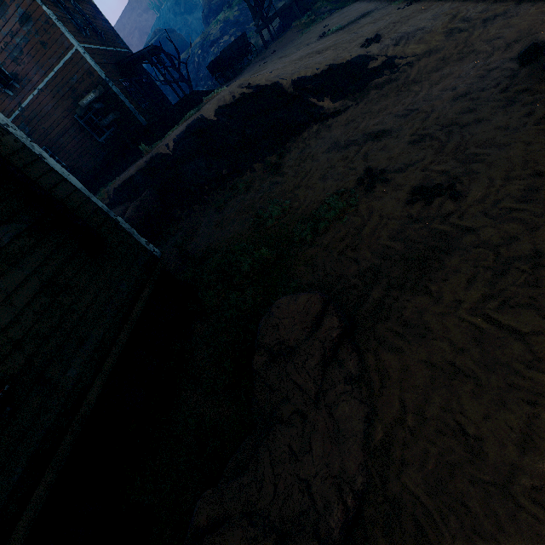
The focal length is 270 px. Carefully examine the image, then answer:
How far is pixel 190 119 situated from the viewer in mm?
10969

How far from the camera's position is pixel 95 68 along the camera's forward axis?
43.6 feet

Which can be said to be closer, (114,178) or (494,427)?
(494,427)

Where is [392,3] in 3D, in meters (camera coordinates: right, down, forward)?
(4.79, -10.76, 10.91)

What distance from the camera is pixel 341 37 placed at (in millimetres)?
10664

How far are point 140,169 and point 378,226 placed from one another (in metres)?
11.0

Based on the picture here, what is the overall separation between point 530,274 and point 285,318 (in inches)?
98.3

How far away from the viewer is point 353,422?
8.39 feet

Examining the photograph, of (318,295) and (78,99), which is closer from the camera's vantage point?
(318,295)

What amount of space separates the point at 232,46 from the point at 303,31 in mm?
4909

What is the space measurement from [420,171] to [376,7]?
12.5 m

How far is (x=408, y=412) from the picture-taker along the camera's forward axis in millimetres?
2387

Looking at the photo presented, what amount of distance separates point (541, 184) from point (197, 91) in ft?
66.1

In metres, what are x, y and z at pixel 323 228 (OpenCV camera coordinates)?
(0.91, -0.79, 4.91)

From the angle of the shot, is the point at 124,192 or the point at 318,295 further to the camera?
the point at 124,192

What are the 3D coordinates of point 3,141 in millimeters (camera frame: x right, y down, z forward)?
(-4036, -1964, 4094)

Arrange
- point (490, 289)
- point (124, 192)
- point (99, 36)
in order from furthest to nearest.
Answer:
1. point (99, 36)
2. point (124, 192)
3. point (490, 289)

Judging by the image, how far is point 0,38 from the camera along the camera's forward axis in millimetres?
12359

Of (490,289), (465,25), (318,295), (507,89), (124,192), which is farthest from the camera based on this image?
(124,192)

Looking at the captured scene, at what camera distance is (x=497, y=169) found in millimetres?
3594

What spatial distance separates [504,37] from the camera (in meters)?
5.79

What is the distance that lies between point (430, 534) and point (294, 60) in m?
13.6

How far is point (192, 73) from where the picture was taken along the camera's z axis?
3253cm
